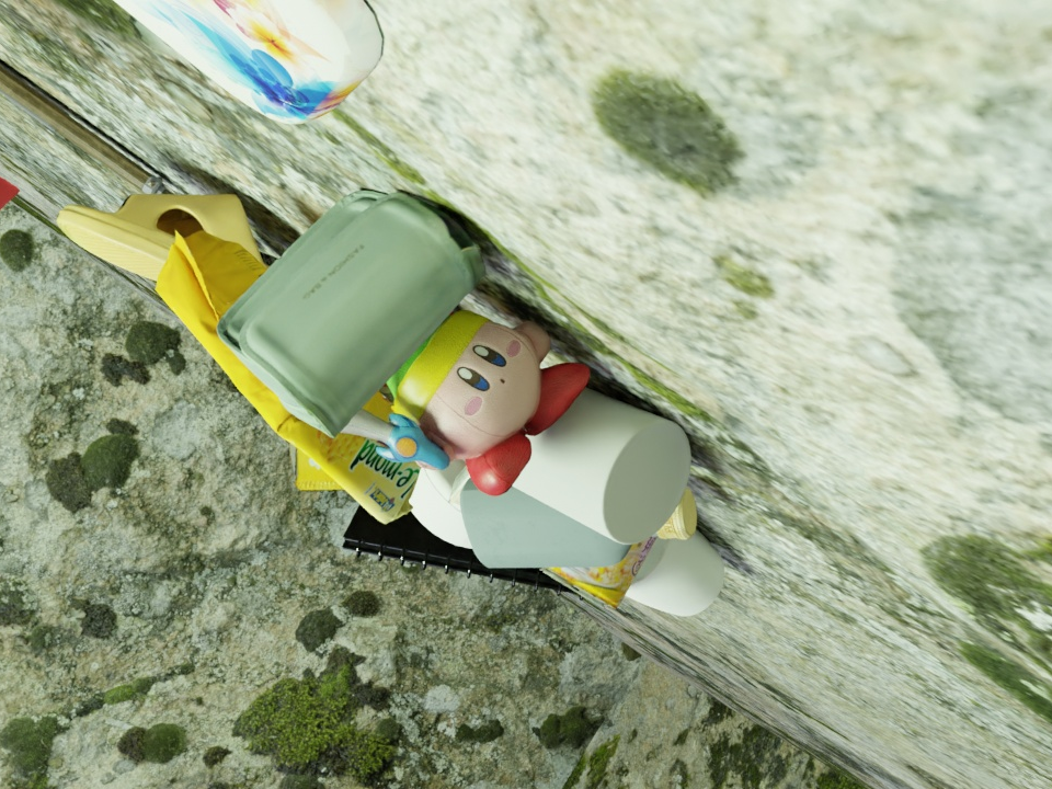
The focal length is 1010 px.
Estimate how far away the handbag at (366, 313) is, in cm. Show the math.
Edge pixels: (437, 211), (269, 389)
Physical span ≈ 13.0 cm
Span in the image = √((437 − 269)² + (389 − 211)²) = 245 px
Depth = focal length × physical span ÷ span in the image = 1010 × 13.0 ÷ 245 = 53.6 cm
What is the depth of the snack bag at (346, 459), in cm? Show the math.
Edge pixels: (176, 238), (408, 514)
Physical span ≈ 25.6 cm
Span in the image = √((408 − 176)² + (514 − 238)²) = 361 px
Depth = focal length × physical span ÷ span in the image = 1010 × 25.6 ÷ 361 = 71.6 cm
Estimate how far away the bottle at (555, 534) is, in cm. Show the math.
Edge pixels: (461, 513), (634, 545)
Physical span ≈ 12.4 cm
Span in the image = √((634 − 461)² + (545 − 513)²) = 176 px
Depth = focal length × physical span ÷ span in the image = 1010 × 12.4 ÷ 176 = 71.2 cm
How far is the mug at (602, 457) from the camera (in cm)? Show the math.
Edge pixels: (531, 436), (675, 508)
Physical span ≈ 10.2 cm
Span in the image = √((675 − 531)² + (508 − 436)²) = 161 px
Depth = focal length × physical span ÷ span in the image = 1010 × 10.2 ÷ 161 = 64.0 cm
